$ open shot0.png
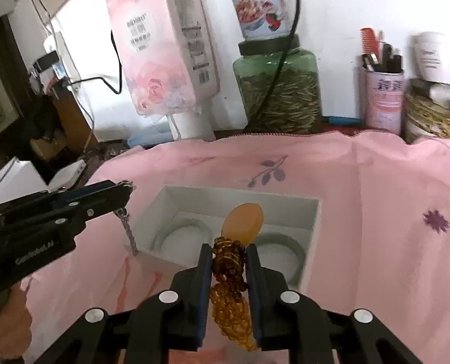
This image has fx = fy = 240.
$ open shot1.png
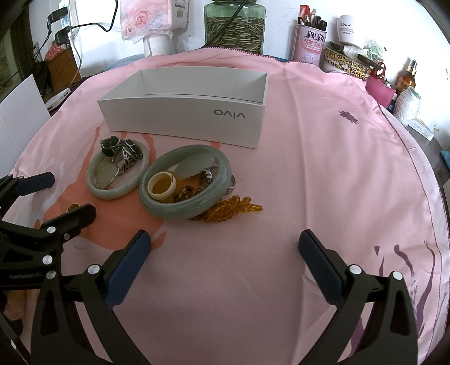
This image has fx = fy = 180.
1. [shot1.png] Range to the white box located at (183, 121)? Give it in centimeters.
15.5
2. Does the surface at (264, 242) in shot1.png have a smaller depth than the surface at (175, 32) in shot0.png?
Yes.
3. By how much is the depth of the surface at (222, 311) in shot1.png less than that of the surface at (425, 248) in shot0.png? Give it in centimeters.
8.2
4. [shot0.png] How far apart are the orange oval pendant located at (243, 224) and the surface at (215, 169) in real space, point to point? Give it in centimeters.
22.1
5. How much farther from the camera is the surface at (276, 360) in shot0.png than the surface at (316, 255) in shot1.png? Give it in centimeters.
6.1
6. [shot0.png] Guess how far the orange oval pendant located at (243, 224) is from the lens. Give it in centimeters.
12.9
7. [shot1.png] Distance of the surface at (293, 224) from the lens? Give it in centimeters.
11.9
